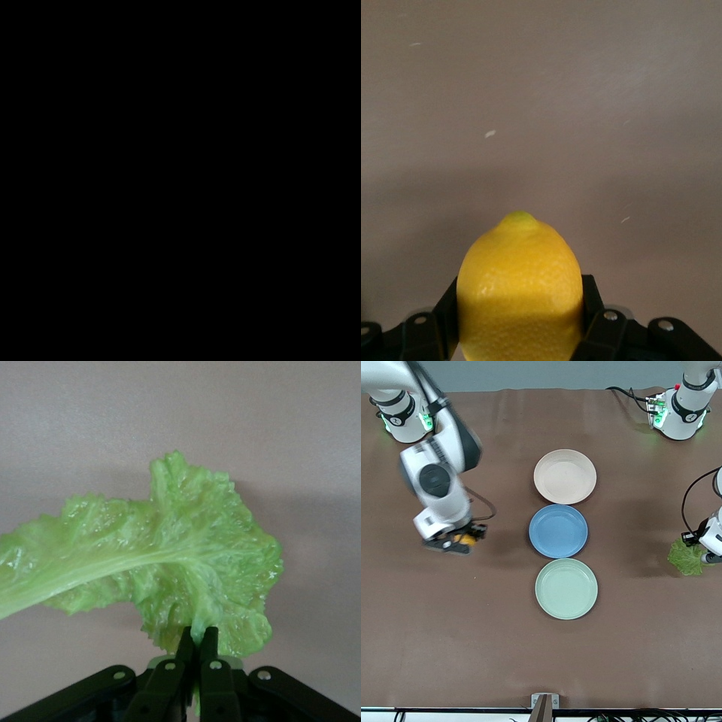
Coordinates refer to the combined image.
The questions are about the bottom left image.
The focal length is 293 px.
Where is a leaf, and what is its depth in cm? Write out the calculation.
Position in the image: (156, 564)
Endpoints: (13, 531), (282, 566)
Apparent size = sqrt((282 - 13)^2 + (566 - 531)^2) = 271 px
Actual size ≈ 13.2 cm
Depth = focal length * actual size / apparent size = 293 * 13.2 / 271 = 14.3 cm
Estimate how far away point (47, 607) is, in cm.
23.8
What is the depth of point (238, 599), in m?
0.159
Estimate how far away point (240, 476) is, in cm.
22.3
